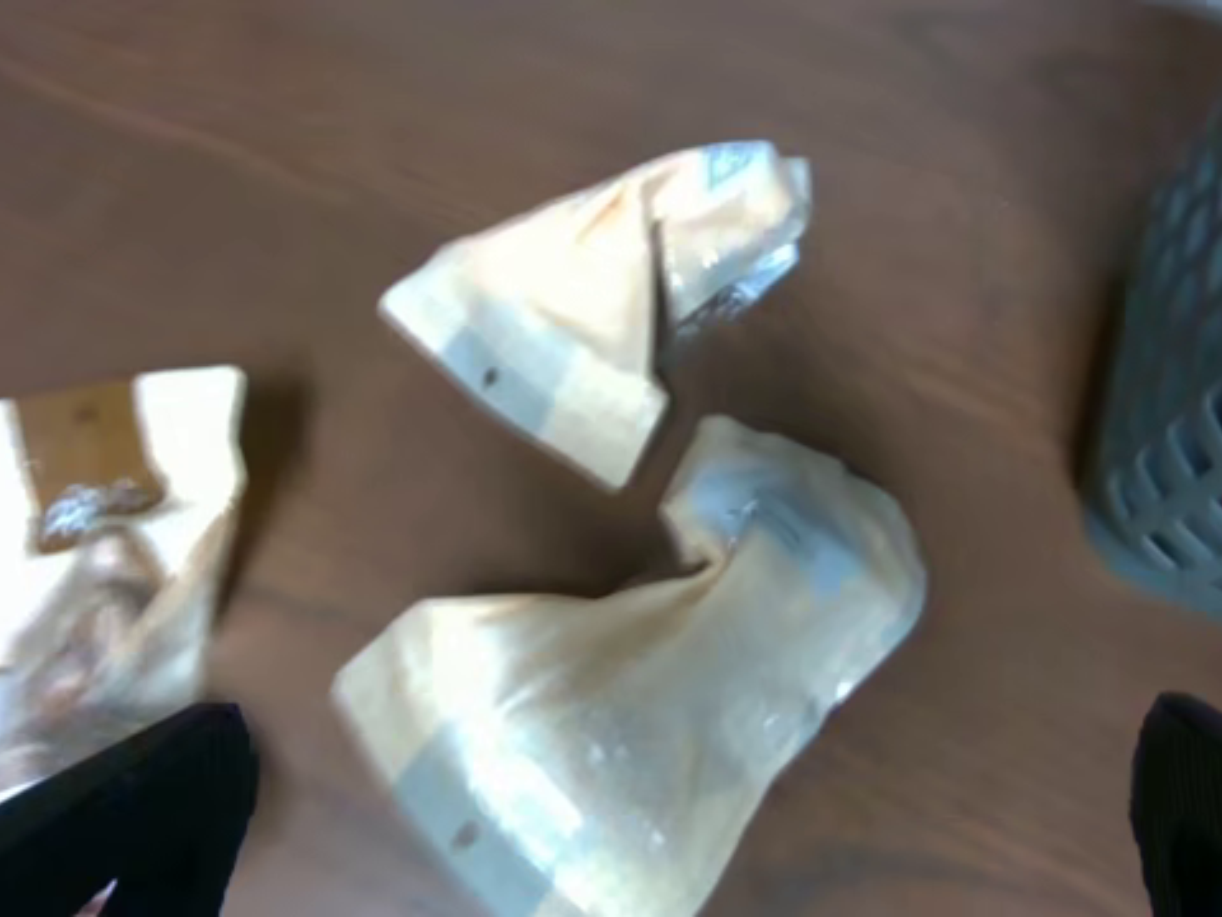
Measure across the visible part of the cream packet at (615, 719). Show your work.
Actual size ≈ 21.2 cm
Endpoints: (427, 839), (909, 534)
Apparent size = sqrt((909 - 427)^2 + (839 - 534)^2) = 570 px
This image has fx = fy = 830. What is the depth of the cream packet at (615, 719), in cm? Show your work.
Distance from the camera = focal length * actual size / apparent size = 830 * 21.2 / 570 = 30.9 cm
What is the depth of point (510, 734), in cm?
28.6
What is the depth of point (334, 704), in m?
0.318
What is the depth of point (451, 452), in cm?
36.2
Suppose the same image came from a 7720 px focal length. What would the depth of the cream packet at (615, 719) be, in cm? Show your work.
Distance from the camera = focal length * actual size / apparent size = 7720 * 21.2 / 570 = 287.1 cm
